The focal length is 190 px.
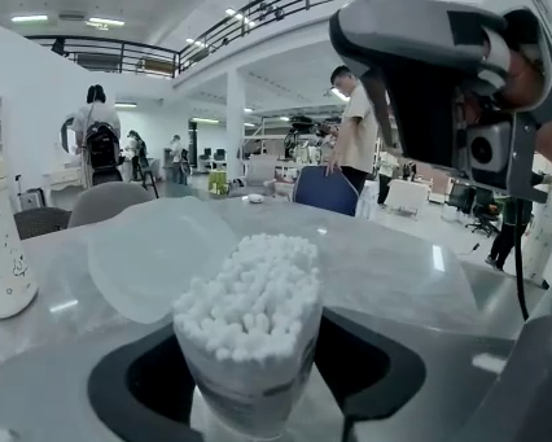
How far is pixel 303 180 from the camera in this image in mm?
1138

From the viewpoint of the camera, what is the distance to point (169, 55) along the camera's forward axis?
3.80 meters

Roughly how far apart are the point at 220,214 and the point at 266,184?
1.95 metres

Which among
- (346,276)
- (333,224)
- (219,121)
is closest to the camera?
(346,276)

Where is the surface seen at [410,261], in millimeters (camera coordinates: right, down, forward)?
(252, 76, 332)

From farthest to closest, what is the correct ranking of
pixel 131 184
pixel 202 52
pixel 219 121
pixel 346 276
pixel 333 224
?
1. pixel 219 121
2. pixel 202 52
3. pixel 131 184
4. pixel 333 224
5. pixel 346 276

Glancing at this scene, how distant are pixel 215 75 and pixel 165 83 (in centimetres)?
190.4

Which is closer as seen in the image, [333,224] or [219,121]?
[333,224]

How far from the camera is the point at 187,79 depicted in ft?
12.19

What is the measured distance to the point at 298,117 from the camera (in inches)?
100.15

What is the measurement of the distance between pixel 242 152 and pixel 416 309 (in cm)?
348.3

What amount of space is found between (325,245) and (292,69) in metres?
3.99

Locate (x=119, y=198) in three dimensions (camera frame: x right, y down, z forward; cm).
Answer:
(-56.1, -7.6, 57.7)

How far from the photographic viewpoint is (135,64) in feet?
10.44

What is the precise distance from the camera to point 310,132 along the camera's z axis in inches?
100.24

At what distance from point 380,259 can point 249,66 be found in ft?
12.57

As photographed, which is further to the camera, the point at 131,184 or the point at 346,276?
the point at 131,184

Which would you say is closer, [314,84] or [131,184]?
[131,184]

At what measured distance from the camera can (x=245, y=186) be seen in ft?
9.71

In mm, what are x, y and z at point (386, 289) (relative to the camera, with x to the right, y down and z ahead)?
(158, 98, 256)

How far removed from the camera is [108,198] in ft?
1.79

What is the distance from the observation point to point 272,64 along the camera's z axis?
9.327 ft

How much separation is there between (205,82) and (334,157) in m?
3.96
